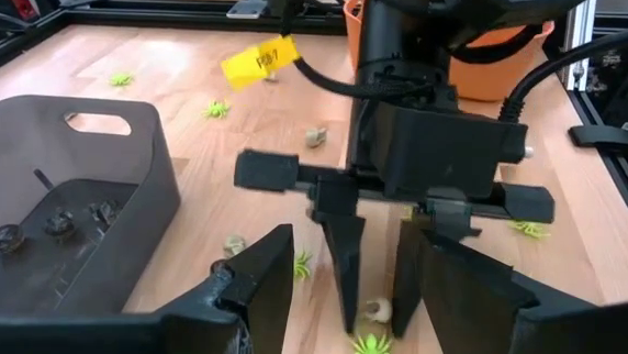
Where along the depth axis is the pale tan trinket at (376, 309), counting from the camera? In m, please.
About 0.221 m.
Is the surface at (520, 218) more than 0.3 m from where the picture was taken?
No
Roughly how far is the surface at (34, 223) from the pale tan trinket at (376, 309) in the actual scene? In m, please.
0.278 m
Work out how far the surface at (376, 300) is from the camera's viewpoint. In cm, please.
The camera is 22.4 cm from the surface at (376, 300).
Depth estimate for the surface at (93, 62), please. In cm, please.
Estimated at 49.6 cm.
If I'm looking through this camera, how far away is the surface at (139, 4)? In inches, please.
24.2 in, roughly.
